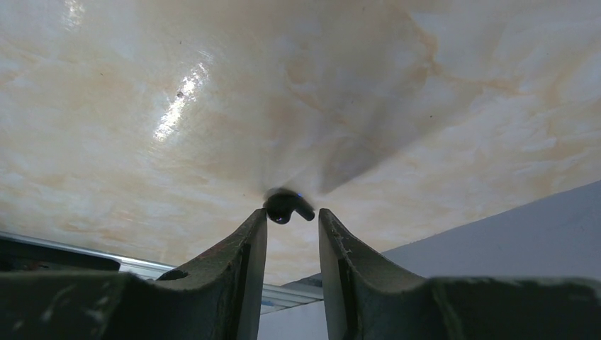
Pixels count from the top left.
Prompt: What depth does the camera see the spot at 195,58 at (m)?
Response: Somewhere near 0.09 m.

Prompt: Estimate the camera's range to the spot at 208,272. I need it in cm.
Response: Roughly 7 cm.

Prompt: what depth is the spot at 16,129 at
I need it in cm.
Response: Its depth is about 12 cm.

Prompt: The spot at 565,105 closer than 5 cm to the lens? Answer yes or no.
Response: No

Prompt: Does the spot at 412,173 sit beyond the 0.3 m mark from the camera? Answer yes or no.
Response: No

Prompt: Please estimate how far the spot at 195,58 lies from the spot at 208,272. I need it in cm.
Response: Close to 6 cm.

